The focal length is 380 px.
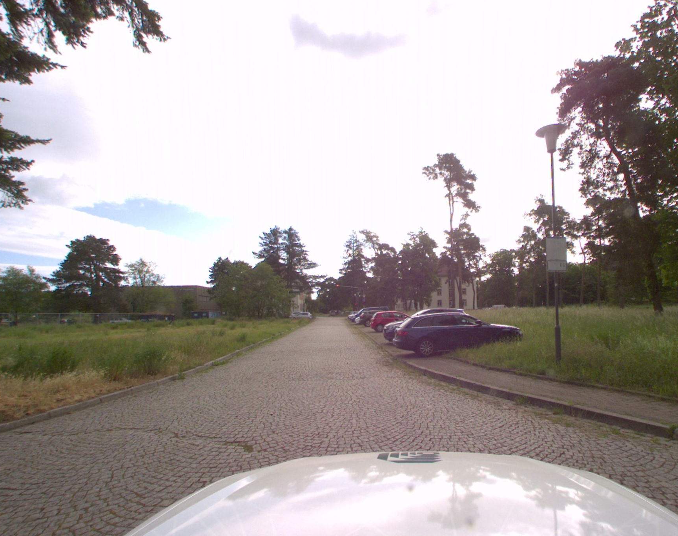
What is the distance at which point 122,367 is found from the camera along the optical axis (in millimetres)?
9897

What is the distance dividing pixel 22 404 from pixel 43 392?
97cm

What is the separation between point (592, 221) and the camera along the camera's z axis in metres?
59.9

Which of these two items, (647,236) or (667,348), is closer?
(667,348)

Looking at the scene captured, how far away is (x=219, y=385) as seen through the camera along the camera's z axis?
8832 millimetres

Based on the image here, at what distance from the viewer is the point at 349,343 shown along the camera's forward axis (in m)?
18.3

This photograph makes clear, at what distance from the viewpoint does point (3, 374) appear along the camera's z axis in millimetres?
10520

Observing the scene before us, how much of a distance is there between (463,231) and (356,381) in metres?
69.1

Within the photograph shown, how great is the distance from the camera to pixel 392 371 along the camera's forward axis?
974cm

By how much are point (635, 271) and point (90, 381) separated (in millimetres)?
31066

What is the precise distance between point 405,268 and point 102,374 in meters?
62.9

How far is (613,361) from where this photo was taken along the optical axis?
20.9ft

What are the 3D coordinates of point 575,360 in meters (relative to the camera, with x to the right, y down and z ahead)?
(4.95, 1.89, 7.10)

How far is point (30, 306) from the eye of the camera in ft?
300

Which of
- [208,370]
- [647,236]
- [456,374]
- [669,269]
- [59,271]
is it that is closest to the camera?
[456,374]

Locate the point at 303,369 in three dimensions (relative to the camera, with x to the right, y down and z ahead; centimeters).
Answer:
(-95, 286, 1092)

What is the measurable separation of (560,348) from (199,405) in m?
7.54

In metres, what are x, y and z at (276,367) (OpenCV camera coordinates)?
(-1.77, 2.94, 11.51)

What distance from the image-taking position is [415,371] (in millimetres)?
9648

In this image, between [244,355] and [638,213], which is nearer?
[244,355]

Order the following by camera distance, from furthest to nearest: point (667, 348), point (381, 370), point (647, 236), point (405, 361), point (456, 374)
point (647, 236) > point (405, 361) > point (381, 370) > point (456, 374) > point (667, 348)

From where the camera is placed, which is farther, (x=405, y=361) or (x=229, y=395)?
(x=405, y=361)

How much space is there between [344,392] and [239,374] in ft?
14.3
